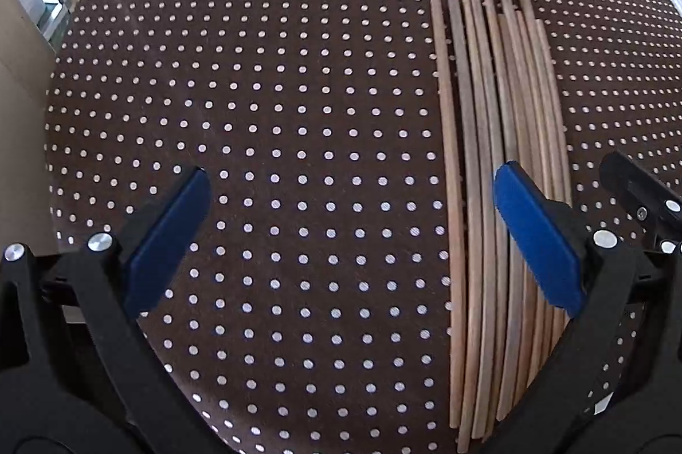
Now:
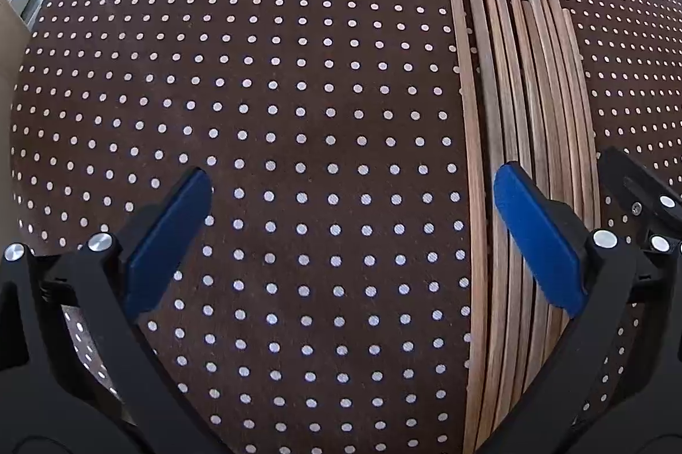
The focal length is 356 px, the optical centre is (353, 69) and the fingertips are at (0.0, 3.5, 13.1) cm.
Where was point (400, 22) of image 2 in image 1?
[387, 35]
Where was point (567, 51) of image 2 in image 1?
[539, 57]
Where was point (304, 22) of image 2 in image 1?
[305, 35]
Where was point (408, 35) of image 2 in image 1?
[394, 46]
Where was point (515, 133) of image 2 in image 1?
[487, 127]
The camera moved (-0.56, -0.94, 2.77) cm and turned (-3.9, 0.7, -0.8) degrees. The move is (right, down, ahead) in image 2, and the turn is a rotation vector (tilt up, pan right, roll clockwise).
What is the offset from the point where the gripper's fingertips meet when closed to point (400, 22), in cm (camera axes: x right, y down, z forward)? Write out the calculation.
Match in image 1: (387, 35)
Lens distortion: small
Corrected for the turn = (387, 35) rotated by (3.9, -0.7, 0.8) degrees = (384, 11)
Shift in x = 384 - 400 = -16 px
Pixels from centre = 384 - 353 = 31 px
Depth = (focal length * move right - pixels from centre * move ahead) / shift = (356 * (-0.56) - 31 * 2.77) / (-16) = (-199.36 - 85.87) / (-16) = -285.23 / (-16) = 17.8 cm
Right of the camera = (x - centre x) * depth / focal length = (400 - 353) * 17.8 / 356 = 2.4 cm
Down from the camera = (y - centre y) * depth / focal length = (22 - 69) * 17.8 / 356 = -2.4 cm
From the fingertips = (right, down, depth) - fingertips = (2.4, -2.4, 17.8) - (0.0, 3.5, 13.1) = (2.4, -5.9, 4.7) cm
Would closing now pinch that exact spot? no
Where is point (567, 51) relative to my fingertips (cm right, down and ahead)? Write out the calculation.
Match in image 1: (539, 57)
Lens distortion: too large to triangulate
Depth by eye: about 16.6 cm
Right of the camera: about 11.5 cm
Down from the camera: about -1.0 cm
From the fingertips = (right, down, depth) - fingertips = (11.5, -1.0, 16.6) - (0.0, 3.5, 13.1) = (11.5, -4.5, 3.5) cm
Would closing now pinch that exact spot? no
